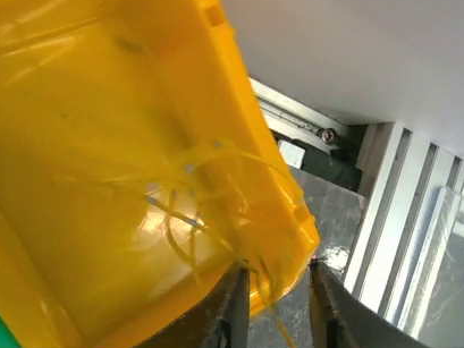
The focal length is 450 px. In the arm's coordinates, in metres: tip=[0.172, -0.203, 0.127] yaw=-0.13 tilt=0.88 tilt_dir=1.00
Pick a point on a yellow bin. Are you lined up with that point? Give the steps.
Yellow bin: pixel (103, 167)
Where the gripper would land, going straight down: (185, 232)
Error right in the picture ~ -0.041 m
Error up in the picture ~ 0.037 m
Picture right, in the arm's axes = (cos(yaw), sin(yaw)) = (cos(-0.13), sin(-0.13)) = (0.992, -0.130)
Picture up, in the arm's axes = (-sin(yaw), cos(yaw)) = (0.130, 0.992)
Move = error right * picture right + error up * picture up = -0.041 * (0.992, -0.130) + 0.037 * (0.130, 0.992) = (-0.036, 0.042) m
Target = tip + move = (0.172, -0.203) + (-0.036, 0.042) = (0.136, -0.161) m
Length of the move = sqrt((-0.036)**2 + 0.042**2) = 0.055 m
Lined up (within 0.02 m)? 0.055 >= 0.02, so no
